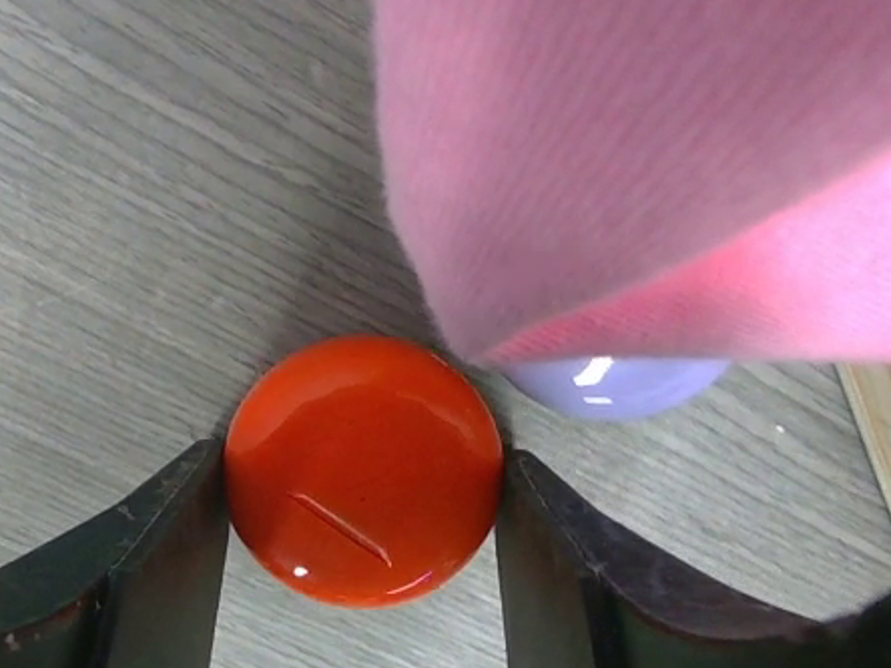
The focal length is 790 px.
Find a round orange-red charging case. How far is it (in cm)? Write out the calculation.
Location: (364, 470)
Edge pixels: (225, 471), (502, 471)
Size in the image = 502 - 225 = 277 px
Physical size ≈ 4.7 cm
Depth = focal length × physical size / size in the image = 790 × 4.7 / 277 = 13.4 cm
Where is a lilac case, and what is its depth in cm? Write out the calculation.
Location: (615, 384)
Edge pixels: (520, 389), (703, 389)
Size in the image = 703 - 520 = 183 px
Physical size ≈ 2.9 cm
Depth = focal length × physical size / size in the image = 790 × 2.9 / 183 = 12.5 cm
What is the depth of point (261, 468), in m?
0.130
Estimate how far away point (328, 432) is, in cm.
12.8
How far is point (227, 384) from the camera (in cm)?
14.5
